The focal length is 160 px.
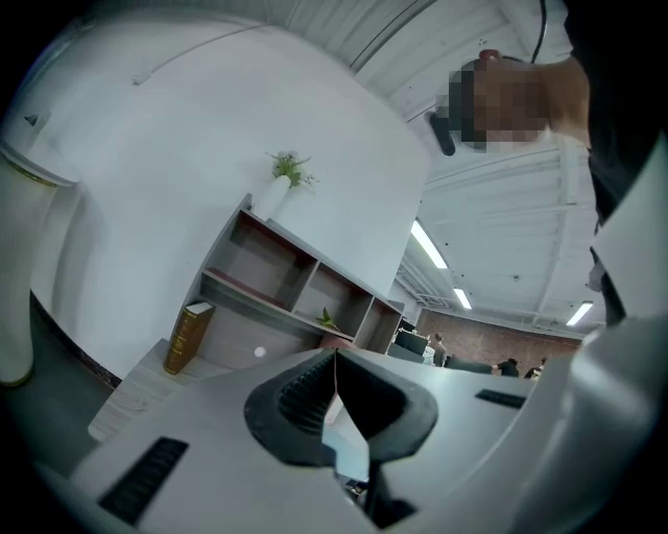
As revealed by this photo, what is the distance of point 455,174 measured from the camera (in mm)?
1322

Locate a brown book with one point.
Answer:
(189, 336)

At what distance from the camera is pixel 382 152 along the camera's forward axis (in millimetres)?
889

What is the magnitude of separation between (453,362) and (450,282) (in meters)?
1.97

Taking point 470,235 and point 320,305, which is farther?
point 470,235

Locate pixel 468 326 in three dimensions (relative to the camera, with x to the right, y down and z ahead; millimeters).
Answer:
(3997, 1703, 3638)

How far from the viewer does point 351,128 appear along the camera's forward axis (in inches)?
30.04

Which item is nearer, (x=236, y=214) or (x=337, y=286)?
(x=236, y=214)

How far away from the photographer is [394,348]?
2.50 m

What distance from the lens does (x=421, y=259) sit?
10.336ft

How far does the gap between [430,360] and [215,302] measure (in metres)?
3.61

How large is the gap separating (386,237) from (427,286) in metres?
3.86

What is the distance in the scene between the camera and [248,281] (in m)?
0.55

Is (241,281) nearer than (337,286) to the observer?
Yes

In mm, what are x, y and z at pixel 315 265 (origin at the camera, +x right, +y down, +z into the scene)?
(-59, -14, 543)

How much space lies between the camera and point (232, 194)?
0.51 m

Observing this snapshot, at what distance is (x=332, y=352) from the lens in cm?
10.7

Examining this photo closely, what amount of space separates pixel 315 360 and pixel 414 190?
53.08 inches
